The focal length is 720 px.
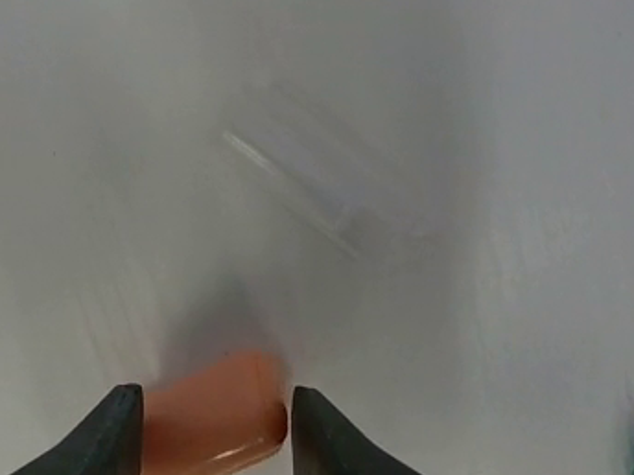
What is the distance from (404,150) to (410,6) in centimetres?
2.6

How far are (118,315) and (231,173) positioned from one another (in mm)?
41

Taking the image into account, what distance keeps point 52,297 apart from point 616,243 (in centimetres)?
11.8

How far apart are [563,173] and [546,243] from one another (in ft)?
0.045

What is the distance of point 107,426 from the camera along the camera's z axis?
111 mm

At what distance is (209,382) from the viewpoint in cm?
14.4

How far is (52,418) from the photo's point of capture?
162mm

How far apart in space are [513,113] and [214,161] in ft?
0.192

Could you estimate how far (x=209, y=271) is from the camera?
0.154 m

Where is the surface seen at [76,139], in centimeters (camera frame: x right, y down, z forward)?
(-5.1, -2.1, 15.1)

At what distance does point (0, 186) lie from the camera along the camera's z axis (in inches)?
6.04

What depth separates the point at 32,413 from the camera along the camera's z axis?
16.2 centimetres

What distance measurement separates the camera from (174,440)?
0.138m

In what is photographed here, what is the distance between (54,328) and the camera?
0.519 ft

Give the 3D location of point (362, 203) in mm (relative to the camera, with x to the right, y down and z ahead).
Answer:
(9, -7, 150)

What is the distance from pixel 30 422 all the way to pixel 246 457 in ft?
0.199

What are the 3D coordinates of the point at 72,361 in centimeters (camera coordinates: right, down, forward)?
(-5.6, 2.8, 15.9)

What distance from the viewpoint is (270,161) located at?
5.88 inches
